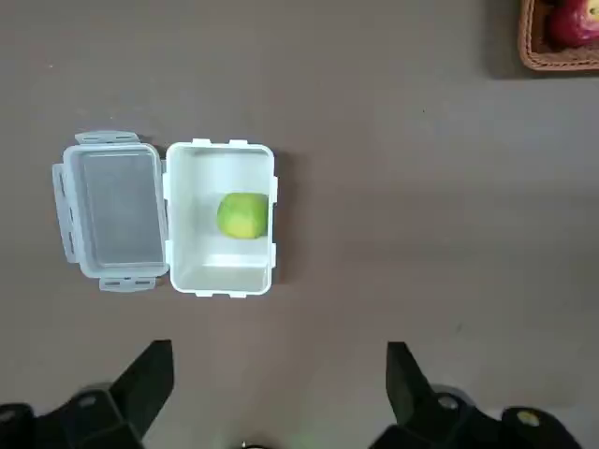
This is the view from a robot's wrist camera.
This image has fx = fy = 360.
**Question for the scene: gripper goes 40 inches ahead in its facing direction — is the green apple still beyond it? (yes/no)**
no

**What is the two-direction offset between the gripper axis and the green apple? Give it in inches. No need to be exact.**
left by 3 inches / up by 1 inch

